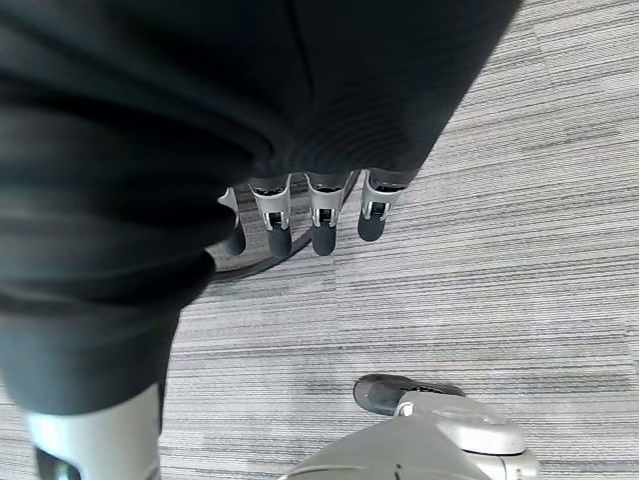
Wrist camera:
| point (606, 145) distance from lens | 21.4 inches |
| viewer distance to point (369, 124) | 3.1 inches |
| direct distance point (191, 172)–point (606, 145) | 29.7 inches |
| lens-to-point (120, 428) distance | 2.7 inches |
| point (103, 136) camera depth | 1.8 inches |
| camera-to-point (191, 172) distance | 2.2 inches |
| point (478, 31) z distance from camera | 2.2 inches |
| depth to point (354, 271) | 24.0 inches |
